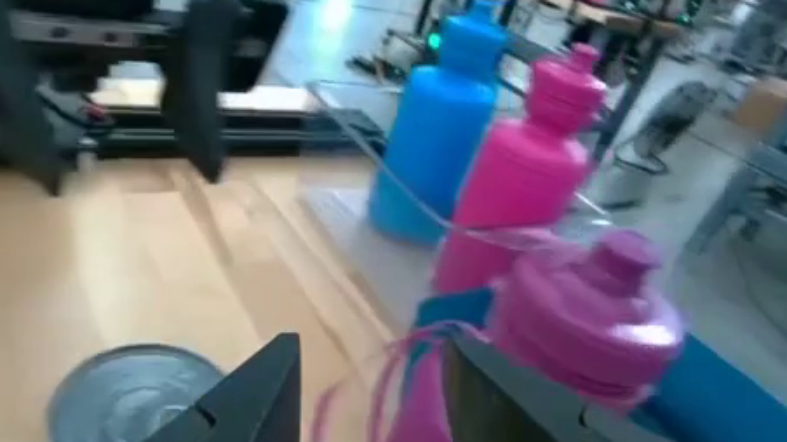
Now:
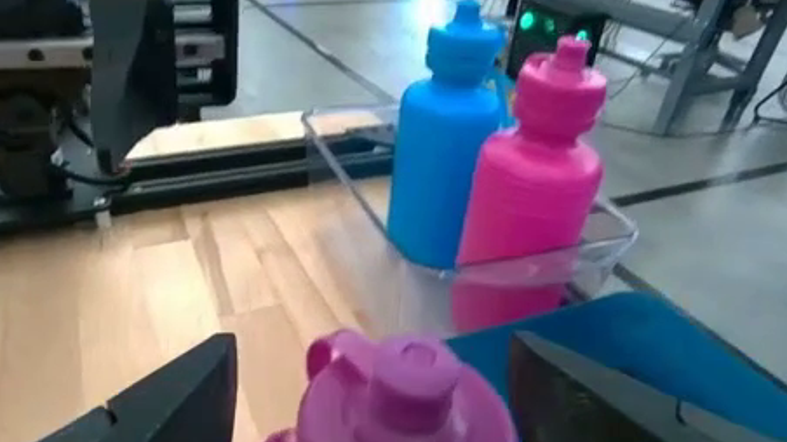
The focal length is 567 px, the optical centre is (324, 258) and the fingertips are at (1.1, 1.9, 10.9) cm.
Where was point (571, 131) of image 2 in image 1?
[574, 124]
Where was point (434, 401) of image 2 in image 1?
[641, 268]
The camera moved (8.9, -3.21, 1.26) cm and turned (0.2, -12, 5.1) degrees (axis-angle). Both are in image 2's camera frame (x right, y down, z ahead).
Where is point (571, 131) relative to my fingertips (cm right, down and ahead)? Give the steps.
Same point in image 1: (574, 124)
Lens distortion: small
Without the rotation = (574, 124) rotated by (-0.2, 12, -5.1) degrees = (717, 79)
Parallax in x = 717 − 571 = 146 px
Pixels from centre = 717 − 324 = 393 px
Depth = (focal length × move right − pixels from centre × move ahead) ÷ parallax = (567 × 8.9 − 393 × 1.26) ÷ 146 = (5046.3 − 495.18) ÷ 146 = 4551.12 ÷ 146 = 31.2 cm
Right of the camera ≈ 13.7 cm
Down from the camera ≈ -7.1 cm
From the fingertips = (right, down, depth) − fingertips = (13.7, -7.1, 31.2) − (1.1, 1.9, 10.9) = (12.6, -9.0, 20.3) cm
Between the fingers? no
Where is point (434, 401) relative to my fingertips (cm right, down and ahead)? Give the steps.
Same point in image 1: (641, 268)
Lens distortion: small
Without the rotation = (641, 268) rotated by (-0.2, 12, -5.1) degrees = (820, 233)
Parallax in x = 820 − 434 = 386 px
Pixels from centre = 820 − 324 = 496 px
Depth = (focal length × move right − pixels from centre × move ahead) ÷ parallax = (567 × 8.9 − 496 × 1.26) ÷ 386 = (5046.3 − 624.96) ÷ 386 = 4421.34 ÷ 386 = 11.5 cm
Right of the camera = (x − centre x) × depth ÷ focal length = (434 − 324) × 11.5 ÷ 567 = 2.2 cm
Down from the camera = (y − centre y) × depth ÷ focal length = (401 − 258) × 11.5 ÷ 567 = 2.9 cm
From the fingertips = (right, down, depth) − fingertips = (2.2, 2.9, 11.5) − (1.1, 1.9, 10.9) = (1.1, 1.0, 0.6) cm
Between the fingers? maybe
